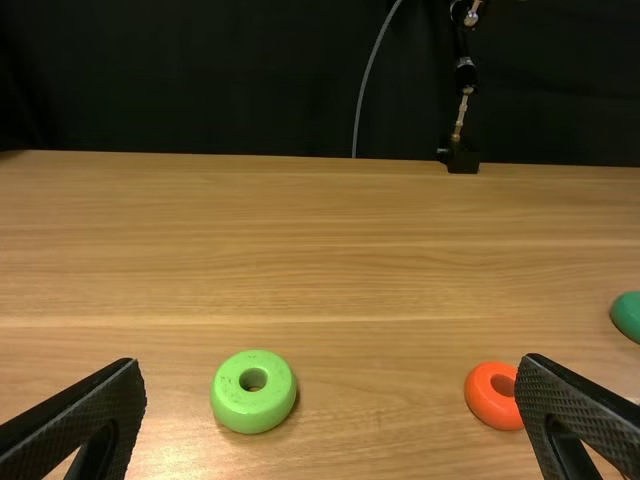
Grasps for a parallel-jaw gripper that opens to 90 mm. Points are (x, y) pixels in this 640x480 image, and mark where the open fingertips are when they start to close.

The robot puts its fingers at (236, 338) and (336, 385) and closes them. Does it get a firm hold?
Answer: No

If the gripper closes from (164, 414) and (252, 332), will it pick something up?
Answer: No

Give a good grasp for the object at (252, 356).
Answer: [[194, 404], [311, 390]]

